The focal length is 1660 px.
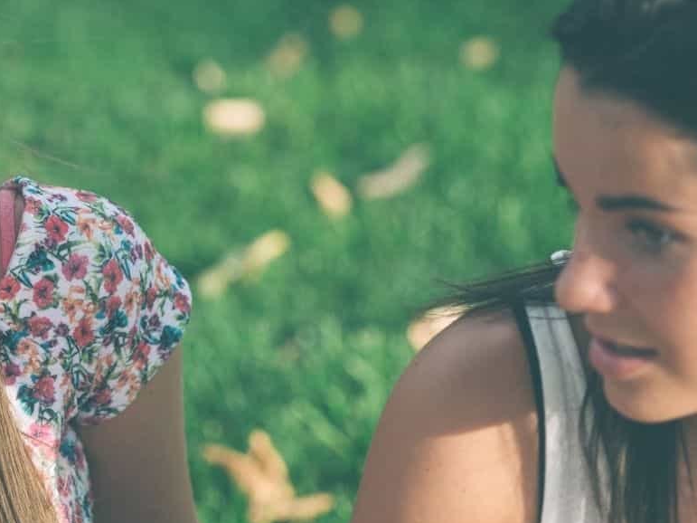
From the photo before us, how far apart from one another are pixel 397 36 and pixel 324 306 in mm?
1470

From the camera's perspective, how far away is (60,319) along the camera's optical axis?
2.25 m

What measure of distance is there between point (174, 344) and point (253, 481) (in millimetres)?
772

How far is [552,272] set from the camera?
6.73 ft

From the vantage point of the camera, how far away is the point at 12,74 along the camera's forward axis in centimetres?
477

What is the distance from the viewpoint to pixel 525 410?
1961mm

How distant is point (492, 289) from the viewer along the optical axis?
80.8 inches

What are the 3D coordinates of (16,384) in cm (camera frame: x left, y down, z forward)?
(45, 17, 224)

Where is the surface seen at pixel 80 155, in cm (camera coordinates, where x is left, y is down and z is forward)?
(71, -28, 435)

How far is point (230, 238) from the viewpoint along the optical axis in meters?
3.95

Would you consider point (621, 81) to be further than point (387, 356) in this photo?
No

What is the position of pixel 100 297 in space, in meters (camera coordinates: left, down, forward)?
(0.34, 0.05, 2.27)

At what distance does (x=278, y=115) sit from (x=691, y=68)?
292cm

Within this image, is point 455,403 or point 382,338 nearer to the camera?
point 455,403

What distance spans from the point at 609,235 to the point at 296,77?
303 cm

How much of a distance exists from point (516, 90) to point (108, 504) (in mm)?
2445

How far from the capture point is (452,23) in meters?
5.03

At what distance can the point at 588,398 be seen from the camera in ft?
6.40

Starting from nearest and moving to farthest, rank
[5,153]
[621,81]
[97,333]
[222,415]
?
[621,81] < [97,333] < [222,415] < [5,153]

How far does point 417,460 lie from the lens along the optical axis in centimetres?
195

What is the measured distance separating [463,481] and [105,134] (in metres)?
2.64

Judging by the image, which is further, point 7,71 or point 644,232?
point 7,71

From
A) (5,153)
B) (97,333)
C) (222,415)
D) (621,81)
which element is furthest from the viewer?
(5,153)
